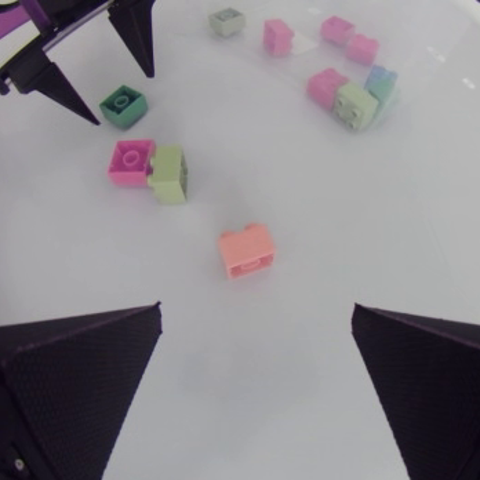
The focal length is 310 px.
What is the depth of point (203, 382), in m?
0.181
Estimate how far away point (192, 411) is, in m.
0.173
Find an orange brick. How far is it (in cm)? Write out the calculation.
Pixel: (247, 254)
Endpoints: (222, 257), (272, 241)
Size in the image = sqrt((272 - 222)**2 + (257 - 241)**2) = 52 px
Real size ~ 3.2 cm
Distance = focal length * real size / size in the image = 310 * 3.2 / 52 = 19.1 cm
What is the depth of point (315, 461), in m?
0.163
